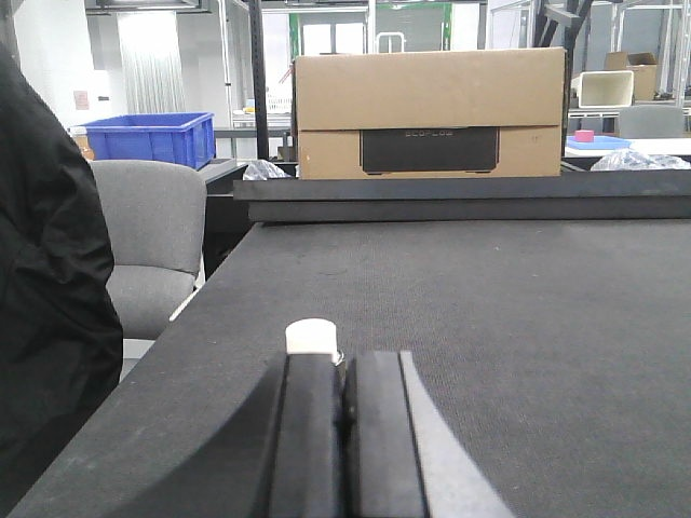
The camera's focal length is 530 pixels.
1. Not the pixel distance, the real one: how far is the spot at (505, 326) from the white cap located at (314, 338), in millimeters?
Roughly 285 mm.
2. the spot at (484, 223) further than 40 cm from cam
Yes.
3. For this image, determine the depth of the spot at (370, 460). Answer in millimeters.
Roughly 78 mm.
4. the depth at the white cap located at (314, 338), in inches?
Roughly 13.0 in.
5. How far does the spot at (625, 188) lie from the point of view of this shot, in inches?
Roughly 36.2 in.
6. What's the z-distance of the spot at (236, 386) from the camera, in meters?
Roughly 0.452 m.
